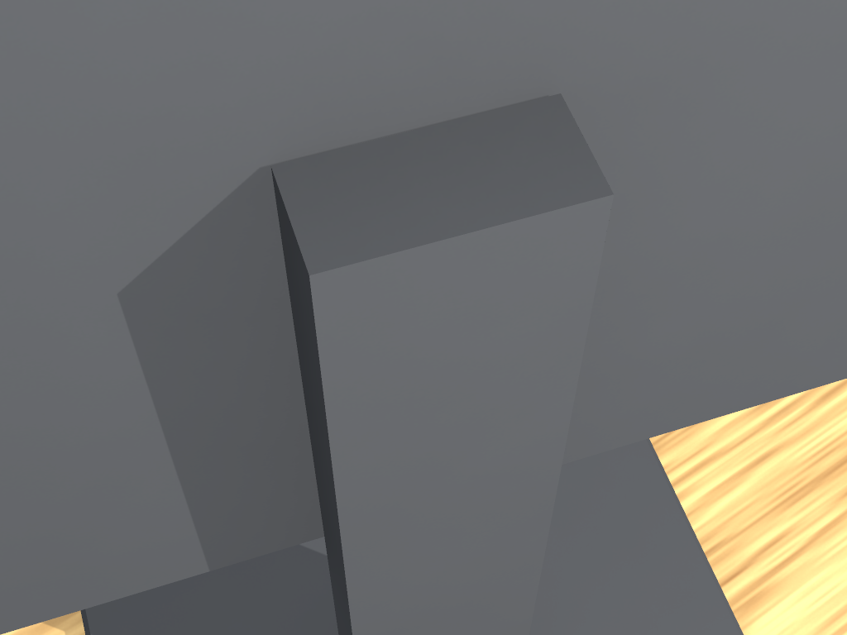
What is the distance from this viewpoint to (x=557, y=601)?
0.475 metres

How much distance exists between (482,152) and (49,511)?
14.3 centimetres

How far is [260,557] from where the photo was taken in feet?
1.589

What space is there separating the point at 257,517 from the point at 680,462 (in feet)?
0.725

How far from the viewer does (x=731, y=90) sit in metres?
0.264

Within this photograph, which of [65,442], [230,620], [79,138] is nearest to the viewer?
[79,138]

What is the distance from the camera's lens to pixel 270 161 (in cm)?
23.7

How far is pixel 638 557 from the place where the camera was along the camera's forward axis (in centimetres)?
48.5

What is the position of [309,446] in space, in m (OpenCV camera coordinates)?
(-0.028, 0.032, 0.327)

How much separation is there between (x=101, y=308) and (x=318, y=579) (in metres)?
0.245

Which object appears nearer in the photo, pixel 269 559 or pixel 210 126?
pixel 210 126

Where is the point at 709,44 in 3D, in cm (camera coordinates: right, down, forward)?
(5.4, -5.1, 25.0)

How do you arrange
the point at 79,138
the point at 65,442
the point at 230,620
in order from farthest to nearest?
the point at 230,620 > the point at 65,442 > the point at 79,138

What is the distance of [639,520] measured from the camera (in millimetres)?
493

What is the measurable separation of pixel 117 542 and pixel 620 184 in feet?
0.510

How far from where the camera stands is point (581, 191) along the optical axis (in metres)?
0.233

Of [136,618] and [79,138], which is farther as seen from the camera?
[136,618]

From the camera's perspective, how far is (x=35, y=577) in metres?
0.336

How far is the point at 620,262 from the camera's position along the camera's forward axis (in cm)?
30.4

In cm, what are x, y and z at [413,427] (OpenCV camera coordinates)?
(-0.2, 2.3, 27.8)

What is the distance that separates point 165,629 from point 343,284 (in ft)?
0.912

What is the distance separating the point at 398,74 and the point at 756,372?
18.5 cm

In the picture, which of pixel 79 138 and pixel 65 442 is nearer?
pixel 79 138
